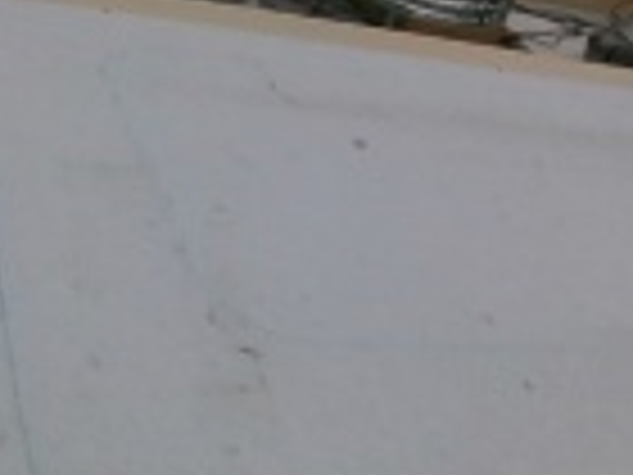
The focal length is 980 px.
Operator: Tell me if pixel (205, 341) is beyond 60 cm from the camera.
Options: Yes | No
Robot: No
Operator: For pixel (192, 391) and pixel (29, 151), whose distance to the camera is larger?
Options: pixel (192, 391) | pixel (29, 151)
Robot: pixel (29, 151)
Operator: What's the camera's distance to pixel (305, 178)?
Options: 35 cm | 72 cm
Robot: 35 cm
